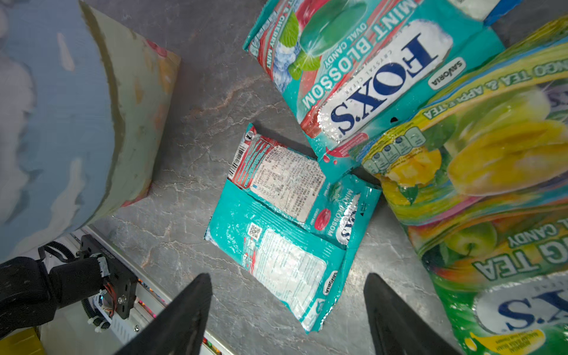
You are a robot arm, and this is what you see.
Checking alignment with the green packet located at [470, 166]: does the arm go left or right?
right

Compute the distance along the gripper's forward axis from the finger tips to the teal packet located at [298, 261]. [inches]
about 2.1 inches

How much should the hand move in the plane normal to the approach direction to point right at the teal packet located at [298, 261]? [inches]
right: 0.4 inches / down: 1.8 inches

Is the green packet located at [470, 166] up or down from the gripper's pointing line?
up

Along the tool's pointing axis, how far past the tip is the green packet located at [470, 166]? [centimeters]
about 4.0 centimeters

